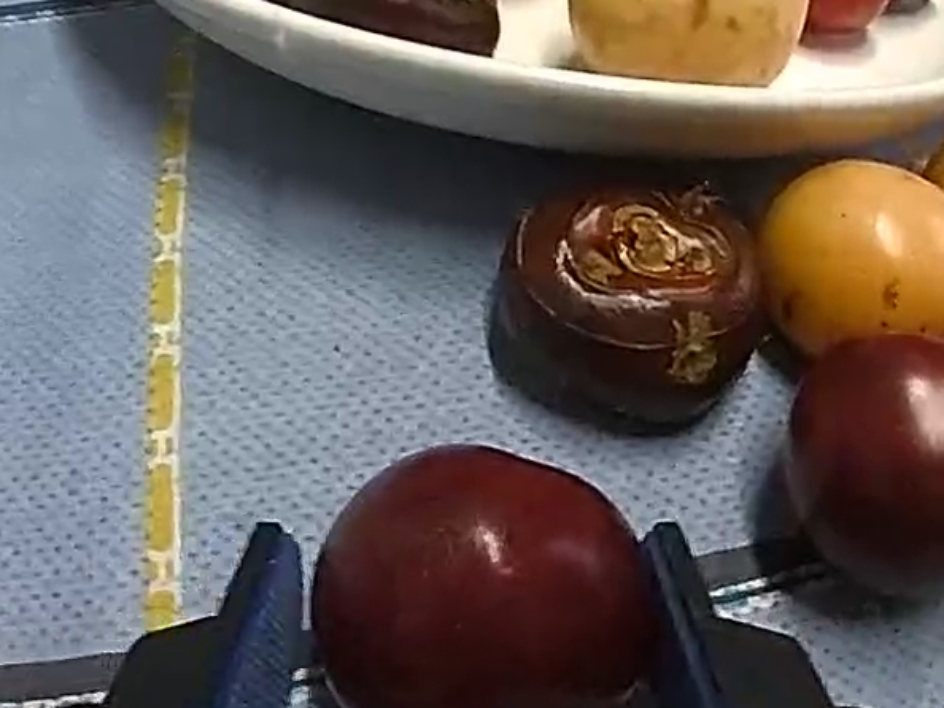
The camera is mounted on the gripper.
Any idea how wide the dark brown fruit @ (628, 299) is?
~0.040 metres
